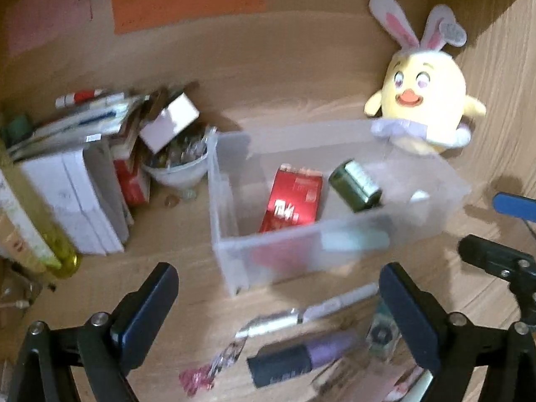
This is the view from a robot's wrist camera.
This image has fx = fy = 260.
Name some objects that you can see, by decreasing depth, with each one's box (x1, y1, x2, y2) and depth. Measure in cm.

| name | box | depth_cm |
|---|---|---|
| white bowl | [142, 153, 208, 190] | 29.5 |
| red box | [259, 165, 323, 233] | 28.3 |
| dark green can | [328, 159, 382, 213] | 27.2 |
| red box | [114, 151, 150, 206] | 26.7 |
| clear plastic bin | [208, 120, 469, 295] | 26.2 |
| white pen | [235, 283, 378, 339] | 19.0 |
| black and purple tube | [247, 330, 362, 388] | 14.7 |

